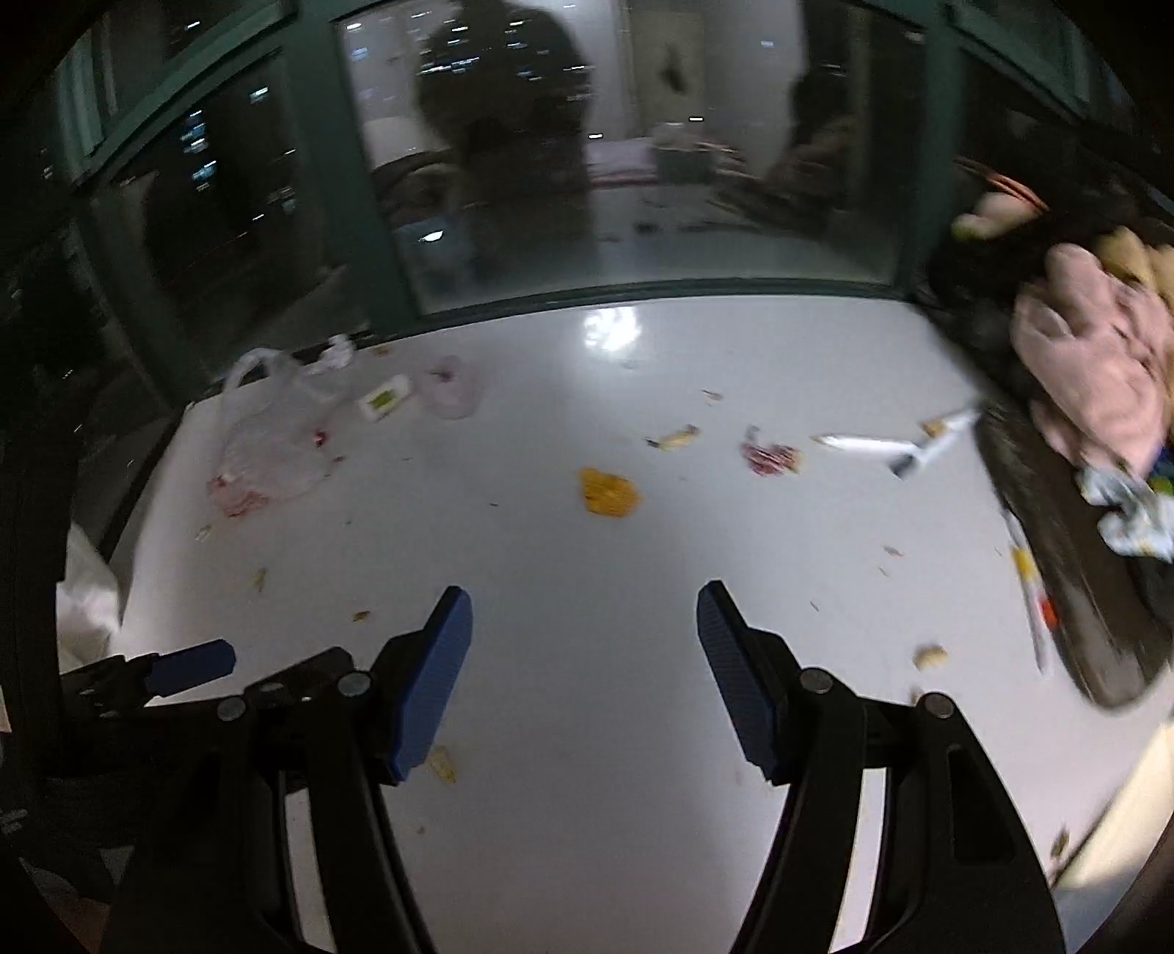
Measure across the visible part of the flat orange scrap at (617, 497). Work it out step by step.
Real size ≈ 5.2 cm
Edge pixels: (580, 487), (639, 503)
Apparent size = √((639 − 580)² + (503 − 487)²) = 61 px
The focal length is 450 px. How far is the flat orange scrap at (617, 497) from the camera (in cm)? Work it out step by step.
Depth = focal length × real size ÷ apparent size = 450 × 5.2 ÷ 61 = 38.4 cm
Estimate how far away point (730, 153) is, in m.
0.439
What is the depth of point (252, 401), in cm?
57.2
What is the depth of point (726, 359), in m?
0.488
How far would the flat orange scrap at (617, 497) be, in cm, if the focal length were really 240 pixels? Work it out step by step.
Depth = focal length × real size ÷ apparent size = 240 × 5.2 ÷ 61 = 20.5 cm
